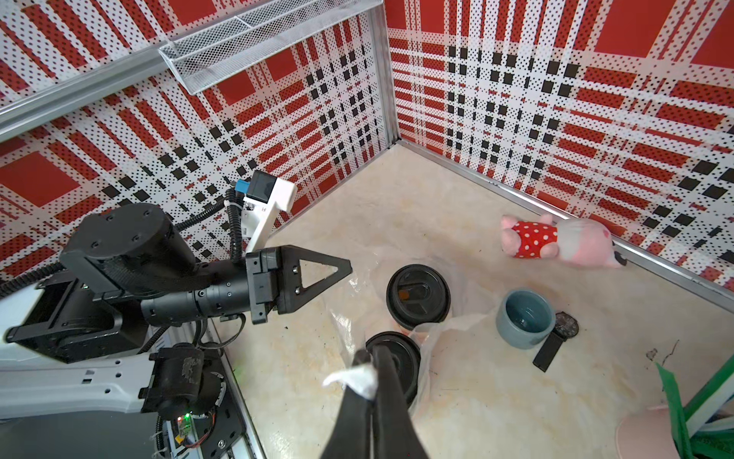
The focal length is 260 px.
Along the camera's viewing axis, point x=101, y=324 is 23.5 centimeters out.
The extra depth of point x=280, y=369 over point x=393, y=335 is 17.5 centimeters.
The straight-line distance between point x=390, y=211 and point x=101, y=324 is 56.5 centimeters.
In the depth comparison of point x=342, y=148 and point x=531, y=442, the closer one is point x=531, y=442.
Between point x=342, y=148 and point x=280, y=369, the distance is 59.1 centimeters.
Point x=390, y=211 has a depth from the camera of 69.7 centimeters.
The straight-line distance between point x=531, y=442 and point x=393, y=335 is 26.9 centimeters.
